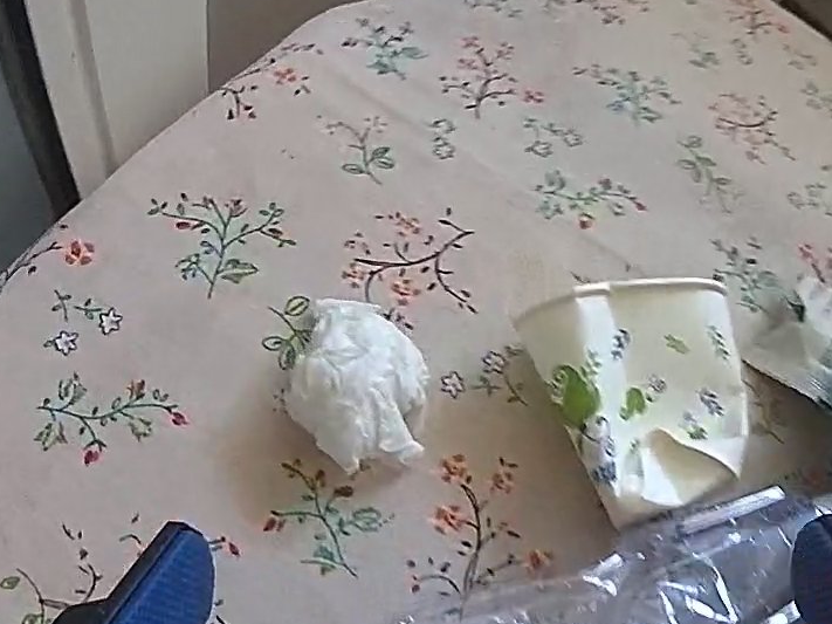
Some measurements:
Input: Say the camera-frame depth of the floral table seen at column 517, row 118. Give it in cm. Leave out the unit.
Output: 32.5
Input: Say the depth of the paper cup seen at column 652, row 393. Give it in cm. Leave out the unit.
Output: 25.4
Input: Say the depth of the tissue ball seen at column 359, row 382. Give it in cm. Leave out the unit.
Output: 21.8
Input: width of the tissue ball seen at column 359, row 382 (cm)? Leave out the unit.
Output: 4.6
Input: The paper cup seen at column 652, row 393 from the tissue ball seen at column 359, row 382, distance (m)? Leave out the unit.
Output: 0.104
